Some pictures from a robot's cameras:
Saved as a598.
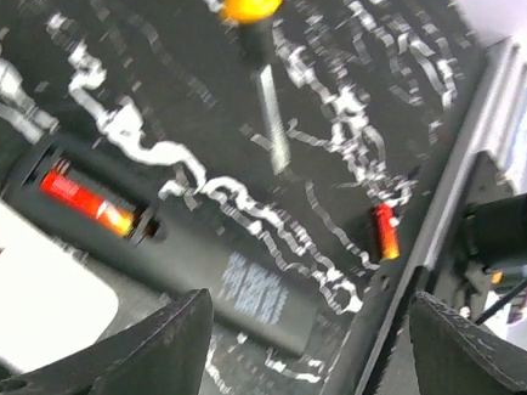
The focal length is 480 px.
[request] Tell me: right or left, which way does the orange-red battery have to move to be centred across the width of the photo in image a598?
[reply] Right
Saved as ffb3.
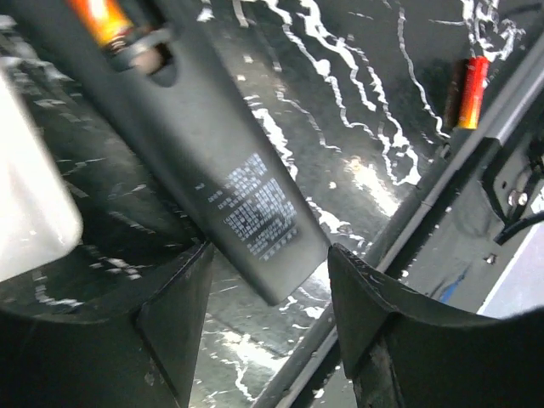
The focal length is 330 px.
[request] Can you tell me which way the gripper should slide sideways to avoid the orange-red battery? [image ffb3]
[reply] Left
